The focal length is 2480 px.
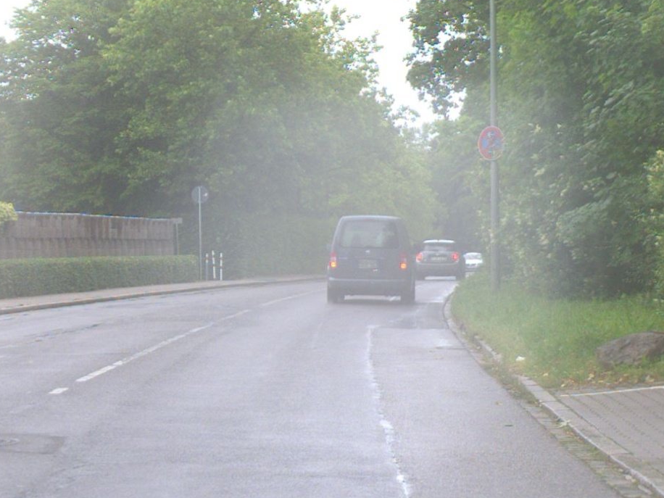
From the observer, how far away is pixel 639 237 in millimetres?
32049

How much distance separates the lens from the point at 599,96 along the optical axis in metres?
37.2

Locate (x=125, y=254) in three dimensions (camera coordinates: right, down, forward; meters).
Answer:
(-6.05, 0.16, 72.98)

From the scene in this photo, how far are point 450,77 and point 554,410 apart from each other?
159ft

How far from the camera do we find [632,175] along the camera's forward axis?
1432 inches

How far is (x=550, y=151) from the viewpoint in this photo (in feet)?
124

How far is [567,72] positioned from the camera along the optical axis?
3733 centimetres

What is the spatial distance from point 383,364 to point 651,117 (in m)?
6.33

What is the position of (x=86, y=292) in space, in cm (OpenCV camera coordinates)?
(-623, 109, 6303)

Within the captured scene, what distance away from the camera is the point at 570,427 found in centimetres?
1934

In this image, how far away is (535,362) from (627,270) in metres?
10.1

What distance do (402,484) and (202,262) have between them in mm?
65113

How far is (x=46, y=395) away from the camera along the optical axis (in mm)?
21664

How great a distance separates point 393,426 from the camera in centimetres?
1882

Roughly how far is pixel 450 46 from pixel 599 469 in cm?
5404

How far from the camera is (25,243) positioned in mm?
61058

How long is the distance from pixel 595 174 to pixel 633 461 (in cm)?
2068

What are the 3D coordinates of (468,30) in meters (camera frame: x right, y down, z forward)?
(3.78, -6.00, 68.73)
